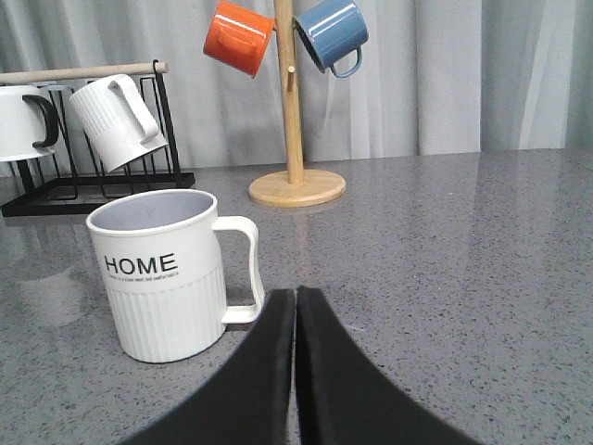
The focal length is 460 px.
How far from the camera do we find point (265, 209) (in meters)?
0.567

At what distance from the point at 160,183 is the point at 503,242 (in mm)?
497

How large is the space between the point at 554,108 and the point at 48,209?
730 mm

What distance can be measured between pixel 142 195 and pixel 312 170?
37.0cm

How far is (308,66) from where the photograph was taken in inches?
28.42

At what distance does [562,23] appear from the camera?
646 mm

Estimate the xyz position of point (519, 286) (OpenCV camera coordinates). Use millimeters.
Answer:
(178, 59, 363)

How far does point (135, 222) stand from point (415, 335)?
0.705ft

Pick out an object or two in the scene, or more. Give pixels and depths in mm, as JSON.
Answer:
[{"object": "cup", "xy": [166, 274], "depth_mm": 281}]

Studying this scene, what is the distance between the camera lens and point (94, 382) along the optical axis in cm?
29.1

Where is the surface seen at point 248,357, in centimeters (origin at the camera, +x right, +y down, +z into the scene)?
(-0.8, 2.5, 8.0)

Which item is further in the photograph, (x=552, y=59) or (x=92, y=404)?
(x=552, y=59)

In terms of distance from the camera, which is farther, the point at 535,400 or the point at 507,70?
the point at 507,70

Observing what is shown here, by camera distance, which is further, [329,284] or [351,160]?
[351,160]

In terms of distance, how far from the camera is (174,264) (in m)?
0.280

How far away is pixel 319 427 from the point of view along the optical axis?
6.1 cm

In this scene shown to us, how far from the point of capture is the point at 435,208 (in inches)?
20.94

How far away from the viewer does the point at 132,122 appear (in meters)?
0.551
